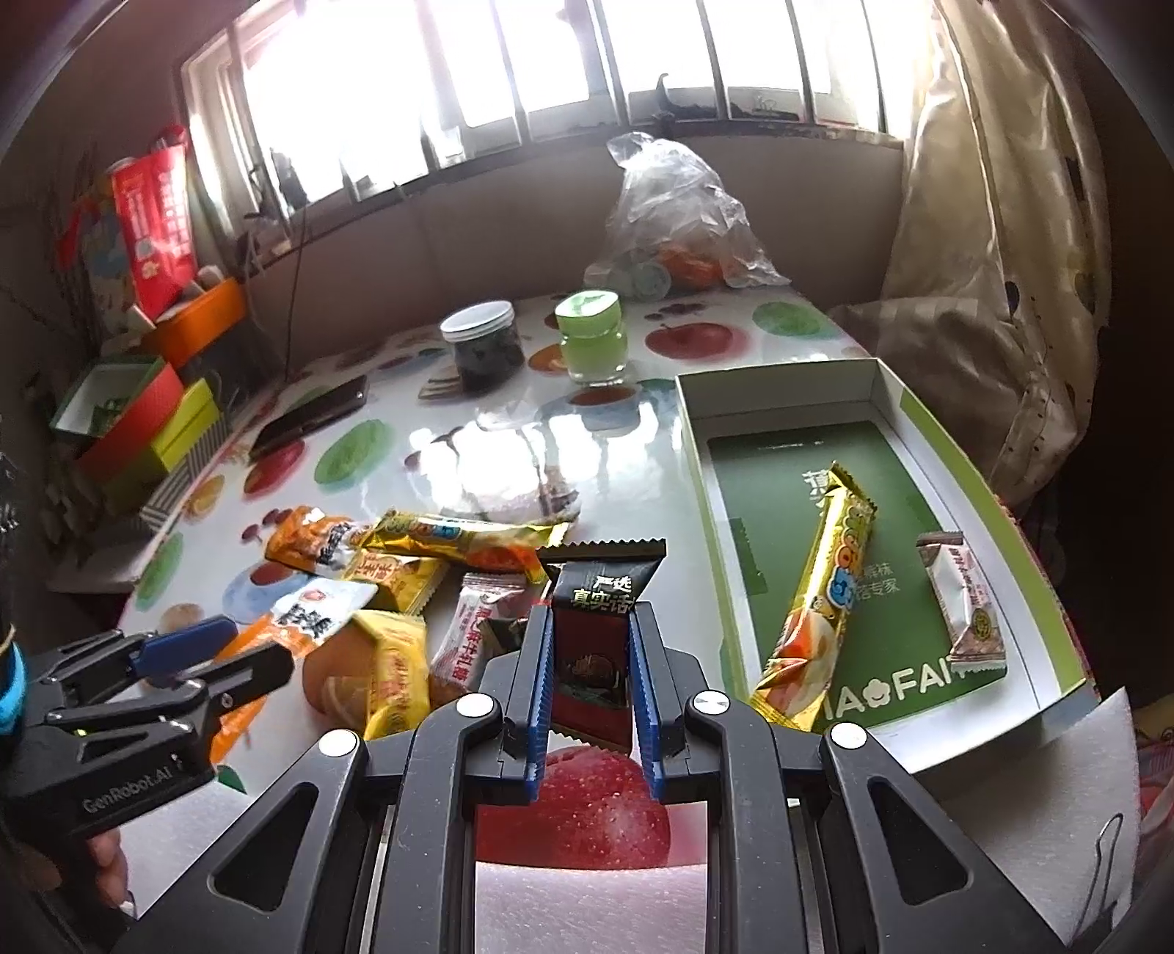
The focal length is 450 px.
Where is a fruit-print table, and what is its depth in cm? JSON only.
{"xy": [500, 456], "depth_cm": 31.4}
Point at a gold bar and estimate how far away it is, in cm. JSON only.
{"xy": [822, 588], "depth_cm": 15.9}
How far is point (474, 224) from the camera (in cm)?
54.3
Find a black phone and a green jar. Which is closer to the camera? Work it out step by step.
Black phone: at (316, 419), depth: about 42.5 cm
Green jar: at (591, 338), depth: about 33.8 cm
Compare the depths: 33.8 < 42.5
Closer to the camera: green jar
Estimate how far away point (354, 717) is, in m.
0.18
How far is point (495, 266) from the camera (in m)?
0.58
